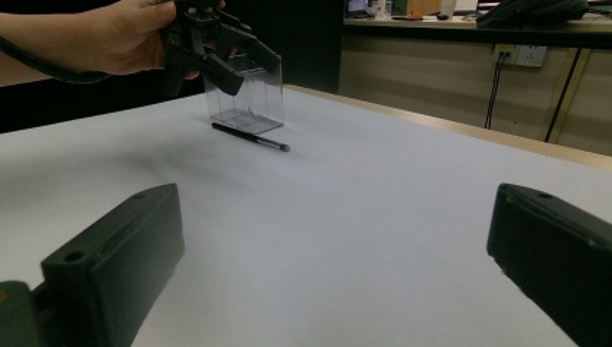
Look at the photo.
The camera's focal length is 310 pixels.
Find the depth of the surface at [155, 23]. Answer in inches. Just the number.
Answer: 11.8
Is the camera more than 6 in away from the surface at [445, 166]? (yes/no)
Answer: yes
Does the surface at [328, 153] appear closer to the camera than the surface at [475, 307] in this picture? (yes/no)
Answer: no
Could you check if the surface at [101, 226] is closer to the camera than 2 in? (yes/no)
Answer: no
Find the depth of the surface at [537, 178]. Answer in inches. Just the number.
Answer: 12.4
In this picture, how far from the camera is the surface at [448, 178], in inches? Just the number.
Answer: 12.7
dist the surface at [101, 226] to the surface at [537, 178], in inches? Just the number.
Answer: 14.7
